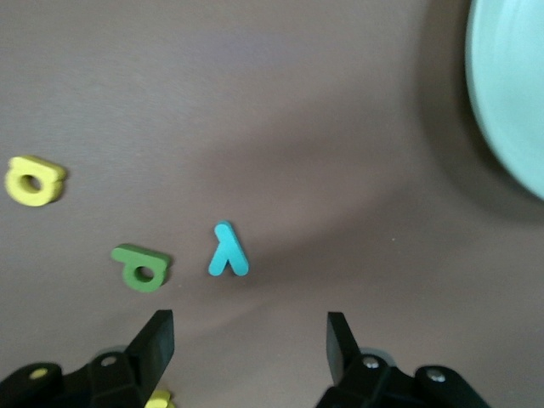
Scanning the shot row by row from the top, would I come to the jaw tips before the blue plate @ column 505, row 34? No.
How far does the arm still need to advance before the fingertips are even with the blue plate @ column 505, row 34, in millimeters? 30 millimeters.
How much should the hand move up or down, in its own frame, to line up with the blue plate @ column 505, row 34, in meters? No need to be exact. Up by 0.15 meters.
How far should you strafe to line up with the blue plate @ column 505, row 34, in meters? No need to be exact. Right by 0.14 meters.
